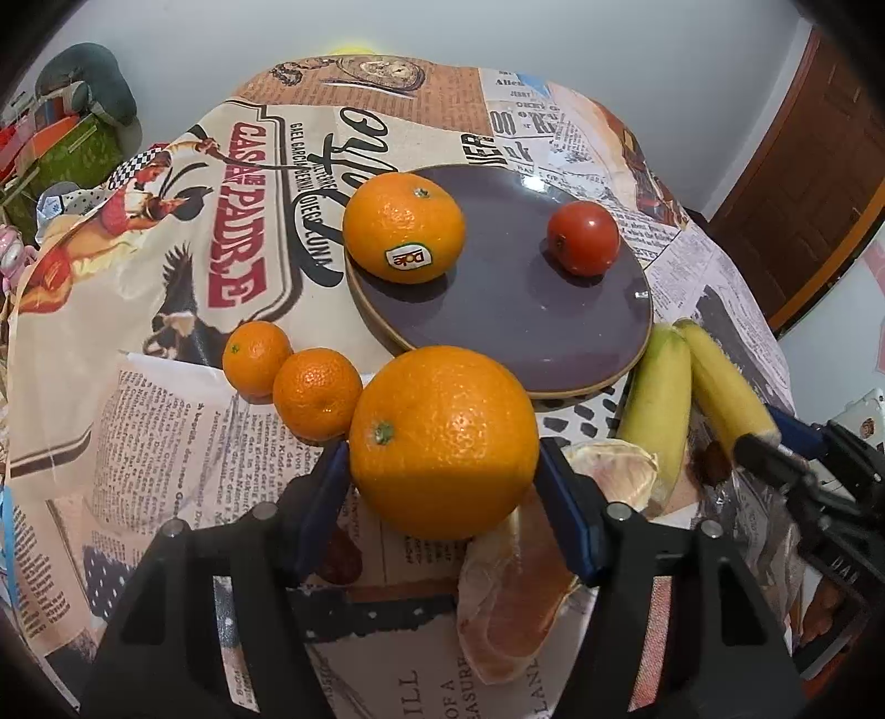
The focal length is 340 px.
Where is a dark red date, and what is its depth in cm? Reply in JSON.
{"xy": [338, 559], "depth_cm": 9.9}
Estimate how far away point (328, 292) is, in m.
0.171
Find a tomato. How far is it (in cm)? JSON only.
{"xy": [582, 238], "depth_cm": 18.2}
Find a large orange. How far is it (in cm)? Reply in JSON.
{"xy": [443, 443], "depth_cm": 8.9}
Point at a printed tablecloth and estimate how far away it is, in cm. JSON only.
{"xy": [166, 443], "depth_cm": 11.3}
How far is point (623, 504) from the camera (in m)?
0.072
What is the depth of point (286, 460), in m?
0.127
